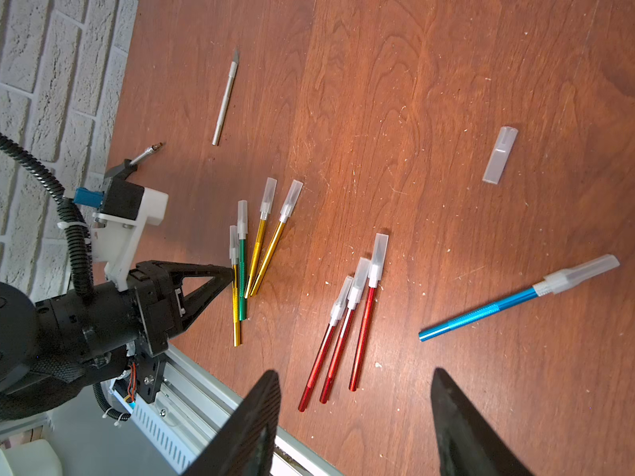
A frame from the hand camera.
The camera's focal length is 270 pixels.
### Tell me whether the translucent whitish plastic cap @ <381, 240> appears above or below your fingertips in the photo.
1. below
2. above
2.

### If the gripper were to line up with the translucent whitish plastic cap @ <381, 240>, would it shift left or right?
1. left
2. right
2.

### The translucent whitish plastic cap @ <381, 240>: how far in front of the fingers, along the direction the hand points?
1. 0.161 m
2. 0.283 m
1.

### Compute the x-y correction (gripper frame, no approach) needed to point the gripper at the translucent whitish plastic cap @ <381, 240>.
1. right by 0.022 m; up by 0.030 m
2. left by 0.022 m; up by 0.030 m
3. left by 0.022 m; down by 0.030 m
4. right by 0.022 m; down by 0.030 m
4.

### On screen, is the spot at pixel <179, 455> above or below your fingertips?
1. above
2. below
2.

